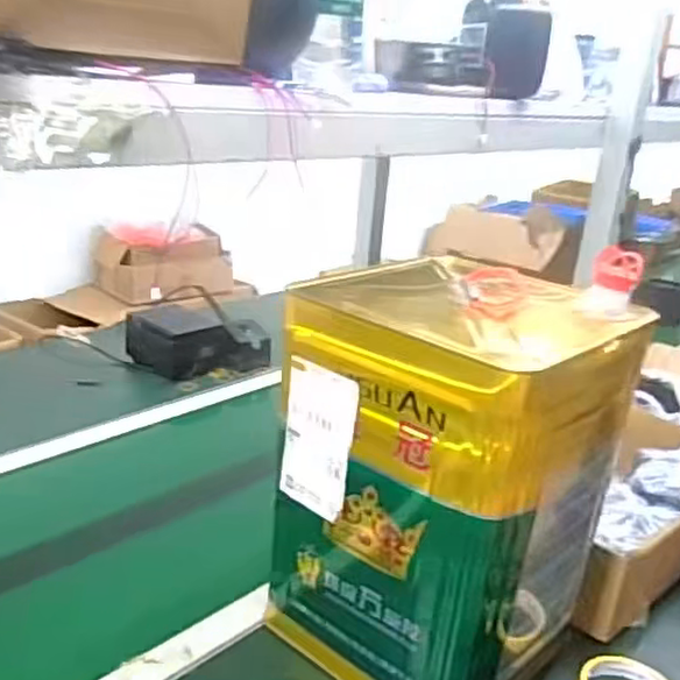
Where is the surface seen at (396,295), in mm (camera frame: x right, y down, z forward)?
(48, -37, 651)

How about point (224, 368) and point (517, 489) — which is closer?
point (517, 489)

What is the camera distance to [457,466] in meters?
0.540

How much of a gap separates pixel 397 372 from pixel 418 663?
0.247 meters

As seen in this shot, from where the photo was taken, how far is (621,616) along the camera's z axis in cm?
77.4

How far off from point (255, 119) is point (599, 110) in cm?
73.5

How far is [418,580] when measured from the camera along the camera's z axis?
58.9cm

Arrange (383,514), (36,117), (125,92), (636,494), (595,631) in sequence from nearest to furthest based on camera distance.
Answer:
(36,117)
(125,92)
(383,514)
(595,631)
(636,494)

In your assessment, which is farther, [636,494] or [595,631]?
[636,494]

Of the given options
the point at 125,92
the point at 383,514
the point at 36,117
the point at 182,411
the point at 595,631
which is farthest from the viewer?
the point at 182,411

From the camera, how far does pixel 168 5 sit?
56.3cm

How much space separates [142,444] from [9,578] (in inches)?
18.54

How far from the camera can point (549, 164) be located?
9.255 feet

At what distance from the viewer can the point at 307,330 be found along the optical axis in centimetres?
62.0

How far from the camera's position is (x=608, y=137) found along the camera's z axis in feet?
3.830

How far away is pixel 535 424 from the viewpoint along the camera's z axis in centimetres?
53.3

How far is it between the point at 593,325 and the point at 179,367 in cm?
91.7

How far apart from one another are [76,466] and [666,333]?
5.248ft

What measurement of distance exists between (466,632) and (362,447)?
0.165m

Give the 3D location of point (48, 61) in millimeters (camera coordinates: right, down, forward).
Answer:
(-183, -174, 491)

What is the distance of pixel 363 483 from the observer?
60.6 cm

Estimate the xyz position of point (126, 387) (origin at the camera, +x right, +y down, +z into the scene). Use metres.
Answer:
(-0.427, 0.096, 1.511)

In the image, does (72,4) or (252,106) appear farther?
(252,106)
